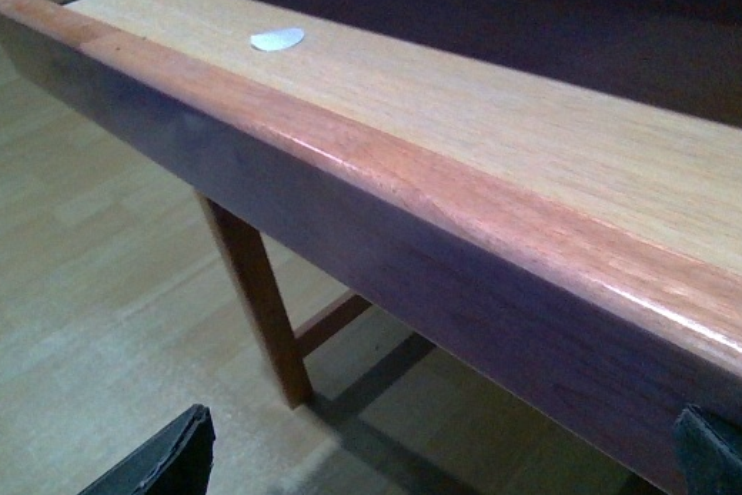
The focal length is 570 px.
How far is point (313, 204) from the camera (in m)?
0.15
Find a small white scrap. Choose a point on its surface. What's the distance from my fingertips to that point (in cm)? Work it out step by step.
Where the fingertips would meet: at (437, 427), depth: about 10.0 cm
Small white scrap: at (277, 37), depth: about 26.4 cm
Forward = object depth - fingertip depth = 26.4 - 10.0 = 16.4 cm
Right of the fingertips: about -6.2 cm
Down from the fingertips: about -14.5 cm
Total distance = sqrt(forward^2 + right^2 + down^2) = sqrt(16.4^2 + (-6.2)^2 + (-14.5)^2) = 22.8 cm
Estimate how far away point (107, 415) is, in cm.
93.7
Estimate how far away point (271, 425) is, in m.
0.89
